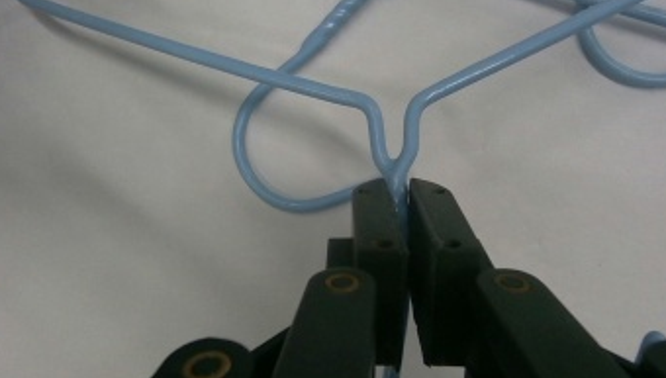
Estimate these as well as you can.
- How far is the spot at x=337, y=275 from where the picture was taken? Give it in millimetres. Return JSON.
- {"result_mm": 73}
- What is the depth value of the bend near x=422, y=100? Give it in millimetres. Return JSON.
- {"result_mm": 145}
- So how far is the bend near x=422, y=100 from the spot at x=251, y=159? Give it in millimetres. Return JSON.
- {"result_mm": 63}
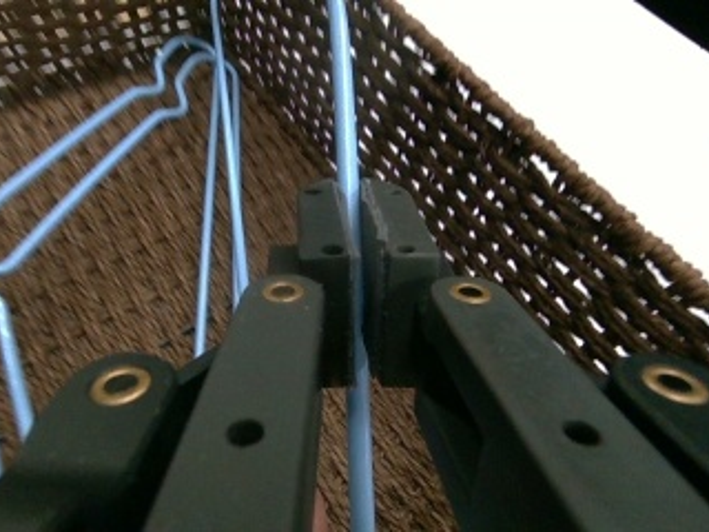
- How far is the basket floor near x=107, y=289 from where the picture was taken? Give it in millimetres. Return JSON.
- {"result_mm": 225}
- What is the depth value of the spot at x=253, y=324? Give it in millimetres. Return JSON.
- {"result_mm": 71}
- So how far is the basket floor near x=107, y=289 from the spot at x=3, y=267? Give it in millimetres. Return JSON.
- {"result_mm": 48}
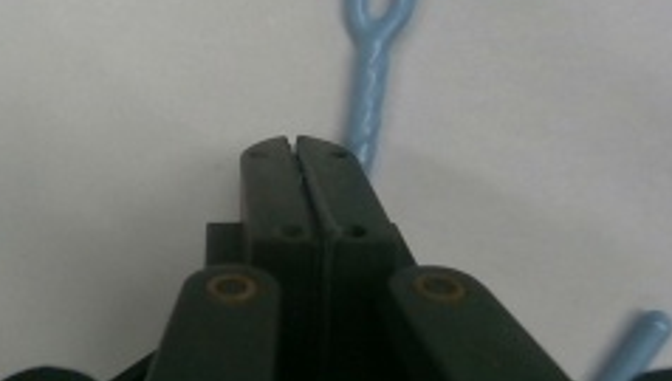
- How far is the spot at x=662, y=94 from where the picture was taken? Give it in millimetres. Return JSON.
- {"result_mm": 121}
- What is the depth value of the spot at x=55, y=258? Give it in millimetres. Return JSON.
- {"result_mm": 111}
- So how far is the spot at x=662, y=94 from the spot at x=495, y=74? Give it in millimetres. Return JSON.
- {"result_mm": 29}
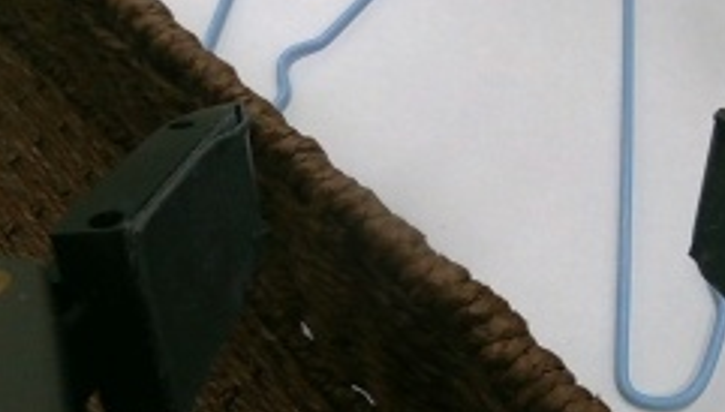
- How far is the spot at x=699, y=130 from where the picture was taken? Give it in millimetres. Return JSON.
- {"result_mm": 279}
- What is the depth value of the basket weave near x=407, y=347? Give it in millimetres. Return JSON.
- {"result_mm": 136}
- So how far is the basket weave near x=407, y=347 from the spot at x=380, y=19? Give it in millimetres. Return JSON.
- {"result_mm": 212}
